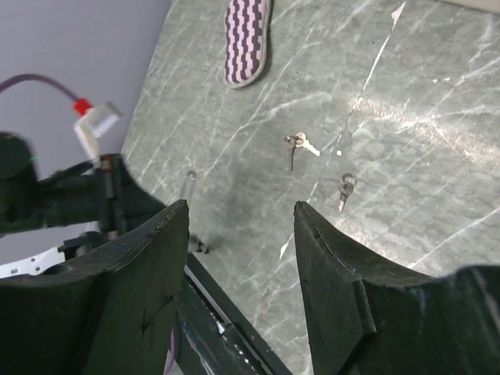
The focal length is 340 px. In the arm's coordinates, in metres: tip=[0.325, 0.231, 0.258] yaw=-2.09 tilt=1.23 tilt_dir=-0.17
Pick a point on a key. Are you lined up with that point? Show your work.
Key: pixel (304, 143)
Spot straight below the gripper: (431, 226)
Error right in the image: about -0.139 m
Error up in the image: about 0.106 m
Image right, in the arm's axes = (cos(yaw), sin(yaw)) = (cos(-2.09), sin(-2.09)) = (-0.496, -0.868)
Image up, in the arm's axes = (-sin(yaw), cos(yaw)) = (0.868, -0.496)
Move = error right * image right + error up * image up = -0.139 * (-0.496, -0.868) + 0.106 * (0.868, -0.496) = (0.161, 0.068) m
New position = tip + move = (0.325, 0.231) + (0.161, 0.068) = (0.486, 0.299) m
Distance to move = sqrt(0.161^2 + 0.068^2) = 0.175 m
Lined up (within 0.02 m)? 0.175 >= 0.02, so no
